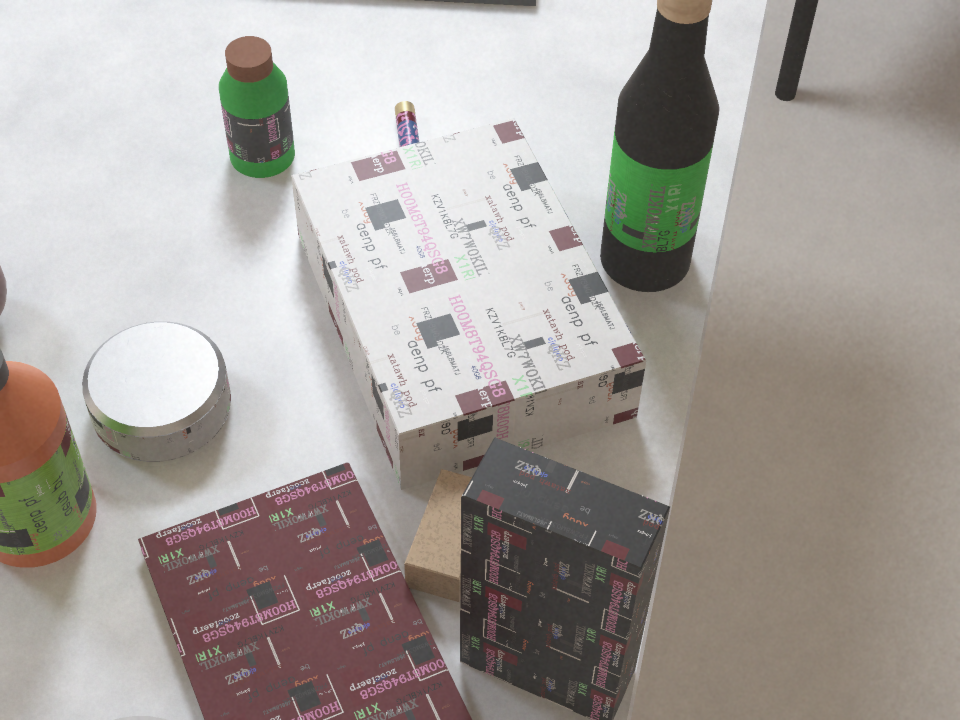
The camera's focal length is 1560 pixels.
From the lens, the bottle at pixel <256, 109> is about 102.0cm away.
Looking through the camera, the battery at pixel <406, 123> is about 108.5cm away.
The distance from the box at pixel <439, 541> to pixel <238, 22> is 48.5cm.
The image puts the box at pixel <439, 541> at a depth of 87.2cm.
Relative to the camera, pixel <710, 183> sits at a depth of 107.5cm.
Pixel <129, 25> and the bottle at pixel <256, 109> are 20.1cm apart.
